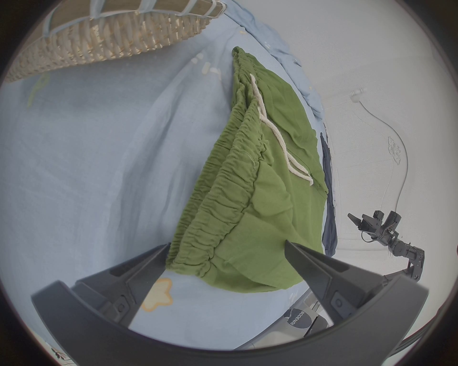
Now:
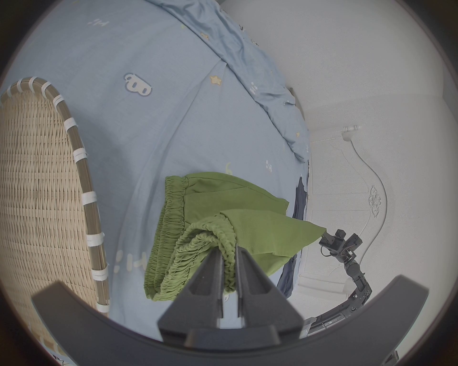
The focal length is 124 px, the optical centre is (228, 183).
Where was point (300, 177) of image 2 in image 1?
[321, 133]
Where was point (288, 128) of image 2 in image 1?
[301, 80]
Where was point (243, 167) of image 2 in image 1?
hidden
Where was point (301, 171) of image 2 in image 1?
[320, 128]
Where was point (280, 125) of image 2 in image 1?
[294, 77]
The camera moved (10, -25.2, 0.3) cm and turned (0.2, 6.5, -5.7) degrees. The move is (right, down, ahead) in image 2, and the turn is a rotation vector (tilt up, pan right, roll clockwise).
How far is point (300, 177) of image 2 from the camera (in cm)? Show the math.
In image 1: (321, 133)
Lens distortion: too large to triangulate
Depth by eye ≈ 77.6 cm
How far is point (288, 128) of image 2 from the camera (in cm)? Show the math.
In image 1: (301, 80)
Lens distortion: too large to triangulate
Depth by eye ≈ 53.9 cm
